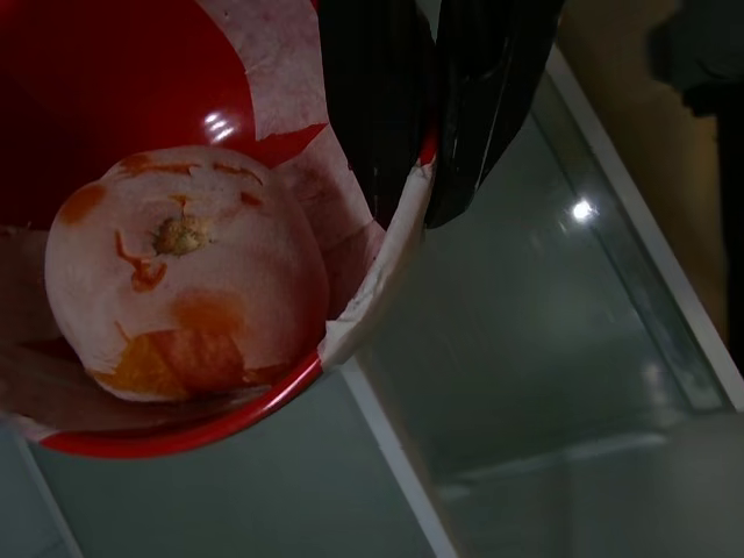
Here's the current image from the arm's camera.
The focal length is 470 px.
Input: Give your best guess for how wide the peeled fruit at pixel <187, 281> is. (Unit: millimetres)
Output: about 61 mm
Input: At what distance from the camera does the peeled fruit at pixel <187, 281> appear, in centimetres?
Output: about 9.7 cm
